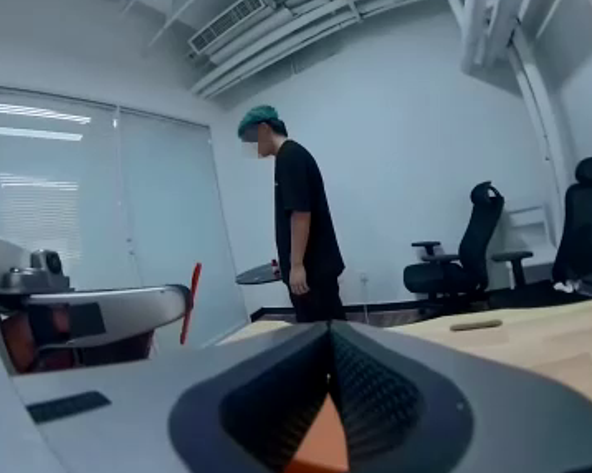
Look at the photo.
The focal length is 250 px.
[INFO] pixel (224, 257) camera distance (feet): 8.9
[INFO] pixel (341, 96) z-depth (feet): 6.9
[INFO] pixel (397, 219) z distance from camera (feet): 6.7
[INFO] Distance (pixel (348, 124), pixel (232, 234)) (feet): 5.6
